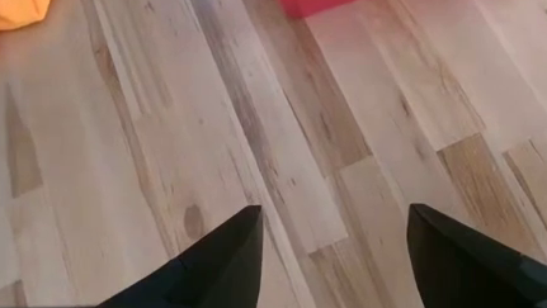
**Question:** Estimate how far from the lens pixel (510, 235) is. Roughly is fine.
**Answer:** 284 mm

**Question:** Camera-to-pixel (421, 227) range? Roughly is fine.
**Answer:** 92 mm

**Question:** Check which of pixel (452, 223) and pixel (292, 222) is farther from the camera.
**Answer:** pixel (292, 222)

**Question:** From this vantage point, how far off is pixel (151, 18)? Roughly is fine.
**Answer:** 390 mm

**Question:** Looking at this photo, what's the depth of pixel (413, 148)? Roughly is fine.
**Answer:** 313 mm

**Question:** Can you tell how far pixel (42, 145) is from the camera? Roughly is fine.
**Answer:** 380 mm

